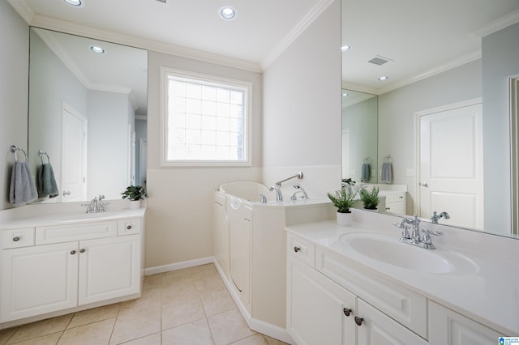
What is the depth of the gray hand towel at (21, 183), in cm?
174.8
